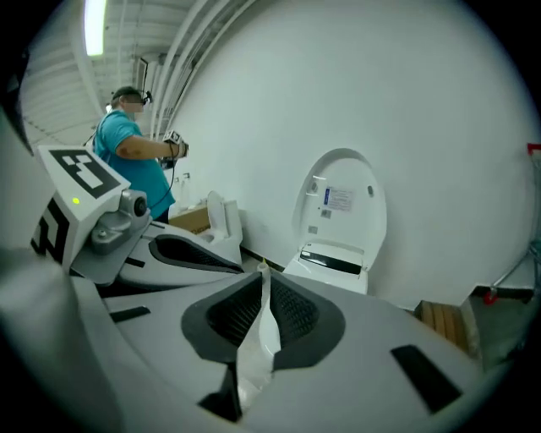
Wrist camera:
Q1. Depth estimate for the point at <180, 271>, please. A rough figure will do. Reply in plain English.
A1. 8 cm, roughly.

Q2. distance camera the point at <363, 204>
A rough figure will do. Reply in plain English.
A2. It's 52 cm away.

Q3. Quick one: the point at <358, 170> or the point at <155, 253>, which is farther out from the camera? Reply in plain English.
A3. The point at <358, 170> is further.

Q4. Depth check: is the point at <227, 122> in front of the point at <188, 115> from the camera's point of view?
A4. yes

Q5. the camera and the point at <233, 288> more than 5 cm apart?
A5. yes

